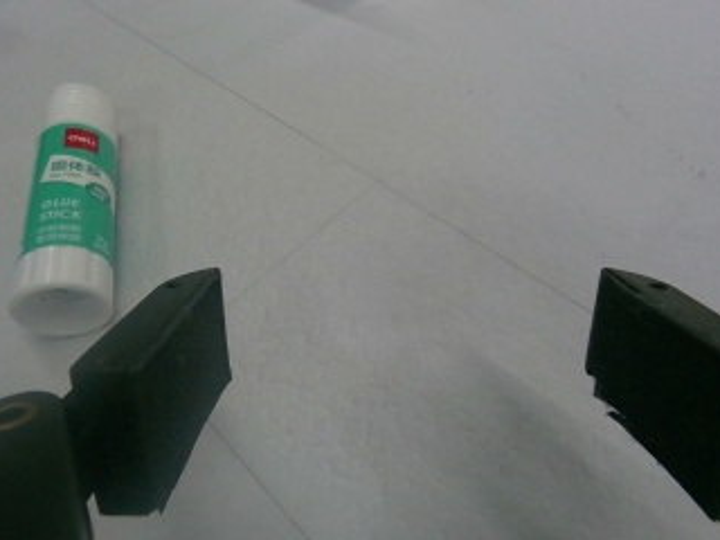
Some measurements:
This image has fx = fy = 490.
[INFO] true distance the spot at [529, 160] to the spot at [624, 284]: 98 mm
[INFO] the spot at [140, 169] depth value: 189 mm
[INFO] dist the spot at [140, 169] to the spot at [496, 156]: 135 mm
